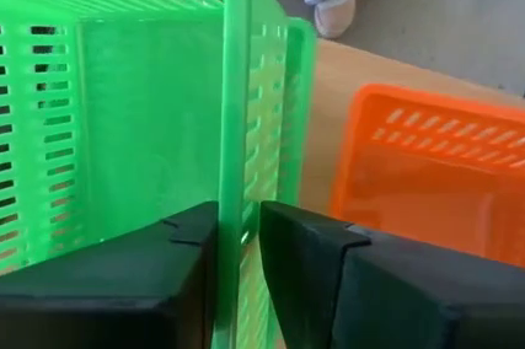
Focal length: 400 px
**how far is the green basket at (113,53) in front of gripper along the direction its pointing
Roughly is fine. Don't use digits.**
Ten centimetres

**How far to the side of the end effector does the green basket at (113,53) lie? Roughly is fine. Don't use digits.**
Left by five centimetres

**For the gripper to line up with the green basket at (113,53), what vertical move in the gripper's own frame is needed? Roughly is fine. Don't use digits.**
Up by three centimetres

